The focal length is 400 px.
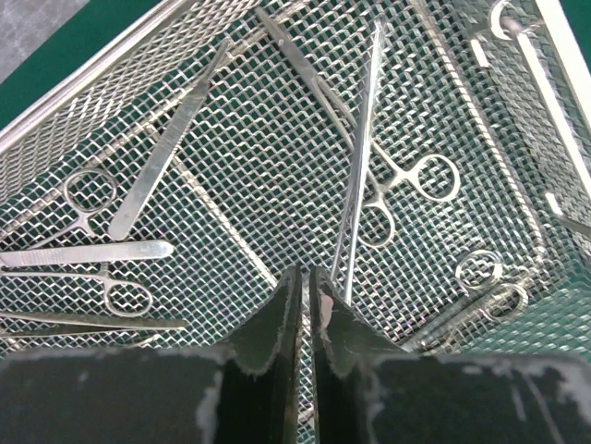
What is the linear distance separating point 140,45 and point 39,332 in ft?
0.642

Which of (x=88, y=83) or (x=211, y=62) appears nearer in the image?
(x=88, y=83)

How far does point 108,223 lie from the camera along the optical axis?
0.755ft

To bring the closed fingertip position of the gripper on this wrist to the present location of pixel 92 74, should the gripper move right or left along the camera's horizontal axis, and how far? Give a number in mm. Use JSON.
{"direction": "left", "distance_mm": 77}

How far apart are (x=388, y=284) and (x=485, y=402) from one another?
221 mm

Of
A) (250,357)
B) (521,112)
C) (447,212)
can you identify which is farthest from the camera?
(447,212)

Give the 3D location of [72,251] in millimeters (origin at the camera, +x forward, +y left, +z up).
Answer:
(231, 127, -17)

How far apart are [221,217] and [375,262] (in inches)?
3.76

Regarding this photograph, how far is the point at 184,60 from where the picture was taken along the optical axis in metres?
0.202

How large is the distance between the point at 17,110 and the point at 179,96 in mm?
87

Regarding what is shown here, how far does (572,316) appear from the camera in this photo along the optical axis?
235 mm

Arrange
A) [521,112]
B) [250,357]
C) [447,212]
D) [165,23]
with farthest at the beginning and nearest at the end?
[447,212] > [521,112] > [165,23] > [250,357]

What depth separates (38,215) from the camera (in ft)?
0.757

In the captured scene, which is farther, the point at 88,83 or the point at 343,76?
the point at 343,76

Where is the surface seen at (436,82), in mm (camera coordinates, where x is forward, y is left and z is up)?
(211, -76, 75)

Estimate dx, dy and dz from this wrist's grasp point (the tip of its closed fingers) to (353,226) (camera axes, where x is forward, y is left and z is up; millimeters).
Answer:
(82, -30, 17)

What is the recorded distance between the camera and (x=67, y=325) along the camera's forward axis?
250mm

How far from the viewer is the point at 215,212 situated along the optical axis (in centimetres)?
23.2

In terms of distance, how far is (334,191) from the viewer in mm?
227

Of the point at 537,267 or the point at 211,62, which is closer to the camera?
the point at 211,62

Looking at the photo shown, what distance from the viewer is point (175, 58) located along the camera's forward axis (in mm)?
196

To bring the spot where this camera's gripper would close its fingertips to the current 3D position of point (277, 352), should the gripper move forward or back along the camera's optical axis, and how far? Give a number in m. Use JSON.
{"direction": "back", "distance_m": 0.078}

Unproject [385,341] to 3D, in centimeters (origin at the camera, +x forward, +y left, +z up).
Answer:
(8.0, -1.8, -2.4)

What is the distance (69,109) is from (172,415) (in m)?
0.173

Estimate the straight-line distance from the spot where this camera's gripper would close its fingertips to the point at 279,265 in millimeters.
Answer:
96

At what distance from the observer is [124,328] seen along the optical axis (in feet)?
0.830

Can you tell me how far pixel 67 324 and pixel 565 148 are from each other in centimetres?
28.5
